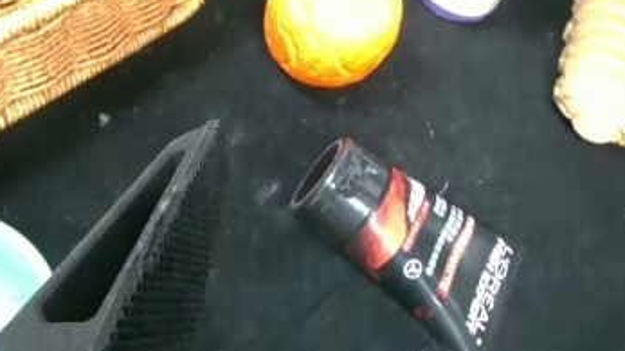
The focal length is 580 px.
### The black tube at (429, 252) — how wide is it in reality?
about 55 mm

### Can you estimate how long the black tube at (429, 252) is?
about 129 mm

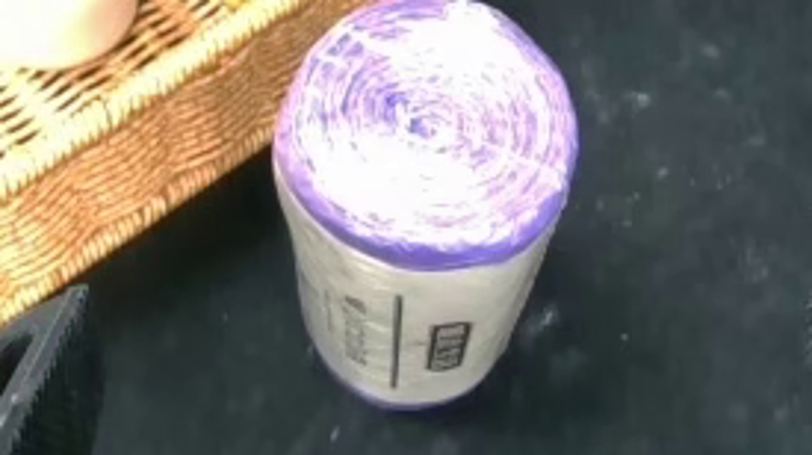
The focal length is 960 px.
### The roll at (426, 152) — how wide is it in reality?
about 60 mm

